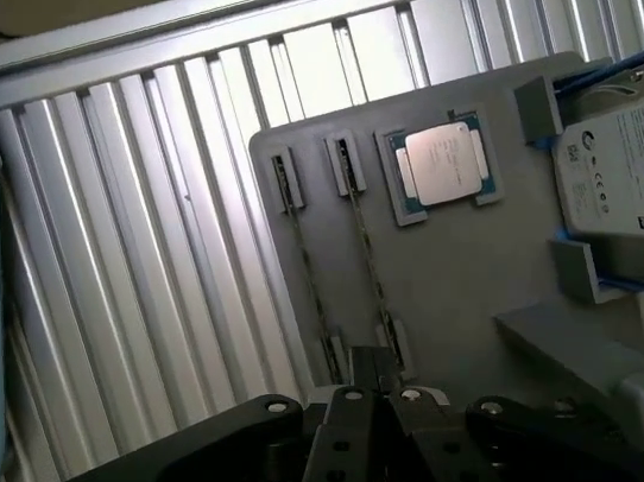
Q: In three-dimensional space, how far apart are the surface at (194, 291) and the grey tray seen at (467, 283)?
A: Approx. 16.7 centimeters
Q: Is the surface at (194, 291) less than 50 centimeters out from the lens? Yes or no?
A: Yes
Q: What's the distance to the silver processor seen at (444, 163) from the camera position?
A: Approx. 26.3 centimeters
